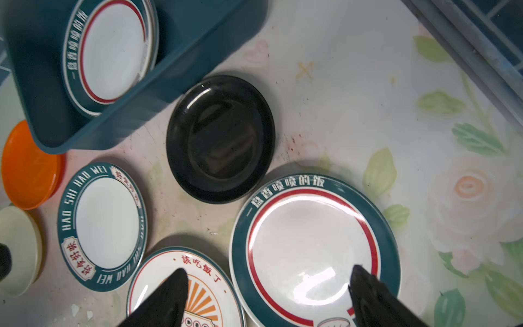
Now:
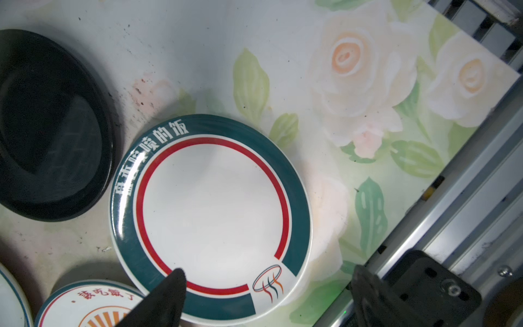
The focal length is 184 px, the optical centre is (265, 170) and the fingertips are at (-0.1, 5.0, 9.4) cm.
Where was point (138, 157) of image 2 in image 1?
[278, 186]
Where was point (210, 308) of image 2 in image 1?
[275, 323]
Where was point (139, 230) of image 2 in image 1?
[249, 234]
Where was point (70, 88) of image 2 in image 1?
[249, 119]
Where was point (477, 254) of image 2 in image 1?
out of view
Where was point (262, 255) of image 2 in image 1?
[336, 305]
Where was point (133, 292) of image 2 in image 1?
[224, 276]
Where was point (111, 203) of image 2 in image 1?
[244, 208]
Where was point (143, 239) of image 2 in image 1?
[249, 241]
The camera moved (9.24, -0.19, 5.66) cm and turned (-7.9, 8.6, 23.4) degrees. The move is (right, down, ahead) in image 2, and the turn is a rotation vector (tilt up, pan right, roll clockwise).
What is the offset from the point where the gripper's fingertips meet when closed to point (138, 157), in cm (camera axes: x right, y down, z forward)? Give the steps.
Same point in image 1: (278, 186)
Lens distortion: small
Without the rotation = (278, 186) rotated by (7.9, -8.6, -23.4) degrees = (251, 160)
Shift in x = 251 - 138 = 113 px
Pixels from centre = 251 - 265 = -14 px
Depth = (focal length × move right - pixels from centre × move ahead) / shift = (184 × 9.24 - (-14) × 5.66) / 113 = (1700.16 - (-79.24)) / 113 = 1779.4 / 113 = 15.7 cm
Right of the camera = (x - centre x) × depth / focal length = (138 - 265) × 15.7 / 184 = -10.8 cm
Down from the camera = (y - centre y) × depth / focal length = (157 - 170) × 15.7 / 184 = -1.1 cm
Offset = (right, down, depth) - fingertips = (-10.8, -1.1, 15.7) - (-0.1, 5.0, 9.4) = (-10.7, -6.1, 6.3) cm
Would closing now pinch that exact spot? no
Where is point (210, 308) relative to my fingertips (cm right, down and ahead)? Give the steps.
Same point in image 1: (275, 323)
Lens distortion: small
Without the rotation = (275, 323) rotated by (7.9, -8.6, -23.4) degrees = (297, 273)
Shift in x = 297 - 210 = 87 px
Pixels from centre = 297 - 265 = 32 px
Depth = (focal length × move right - pixels from centre × move ahead) / shift = (184 × 9.24 - 32 × 5.66) / 87 = (1700.16 - 181.12) / 87 = 1519.04 / 87 = 17.5 cm
Right of the camera ≈ -5.3 cm
Down from the camera ≈ 12.3 cm
Offset = (right, down, depth) - fingertips = (-5.3, 12.3, 17.5) - (-0.1, 5.0, 9.4) = (-5.2, 7.3, 8.1) cm
Would closing now pinch that exact spot? no
